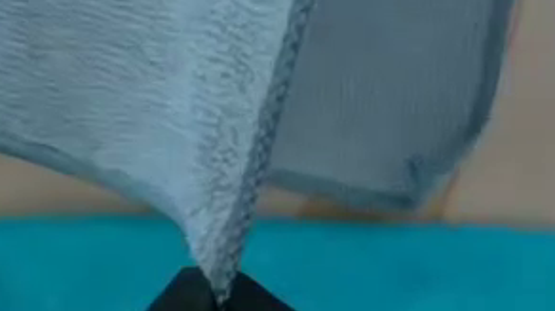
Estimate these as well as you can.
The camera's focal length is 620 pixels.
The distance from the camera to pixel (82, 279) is 16.6 cm.
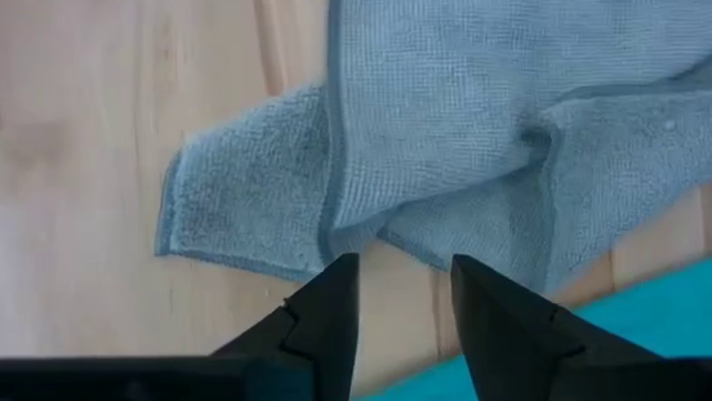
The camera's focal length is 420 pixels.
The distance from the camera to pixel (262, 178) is 17.1 cm.
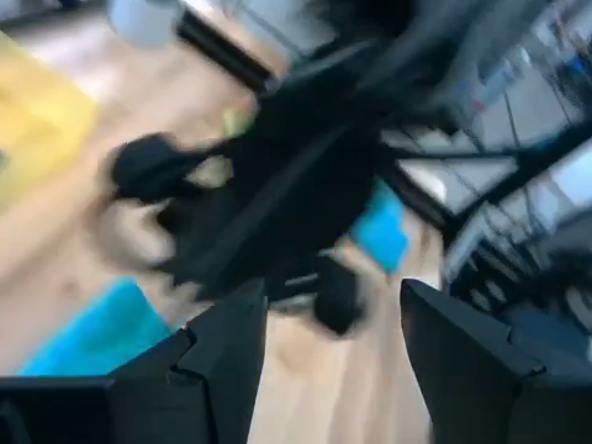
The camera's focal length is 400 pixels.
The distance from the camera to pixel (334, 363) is 48.3 cm.
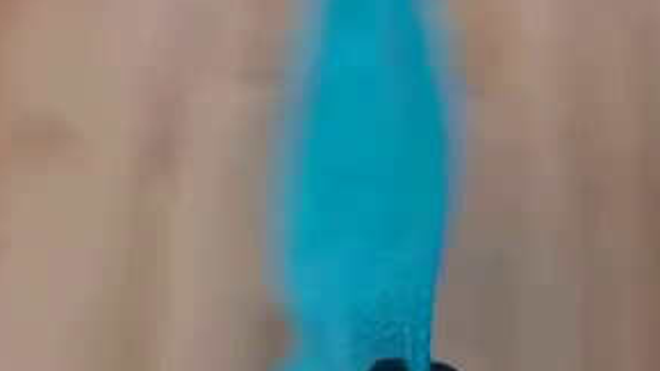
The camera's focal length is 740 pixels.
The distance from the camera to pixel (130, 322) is 38.5 cm.
